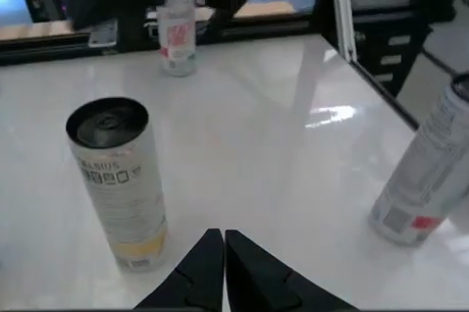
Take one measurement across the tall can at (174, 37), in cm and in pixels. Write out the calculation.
Physical size ≈ 5.7 cm
Opposite edges: (159, 38), (195, 37)
Size in pixels = √((195 − 159)² + (38 − 37)²) = 36 px
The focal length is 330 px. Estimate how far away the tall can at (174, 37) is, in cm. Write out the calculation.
Distance = focal length × physical size ÷ size in pixels = 330 × 5.7 ÷ 36 = 52.2 cm
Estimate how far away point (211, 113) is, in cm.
49.0
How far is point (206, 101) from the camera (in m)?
0.511
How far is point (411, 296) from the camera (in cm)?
29.6
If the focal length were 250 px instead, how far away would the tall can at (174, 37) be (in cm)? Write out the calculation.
Distance = focal length × physical size ÷ size in pixels = 250 × 5.7 ÷ 36 = 39.6 cm
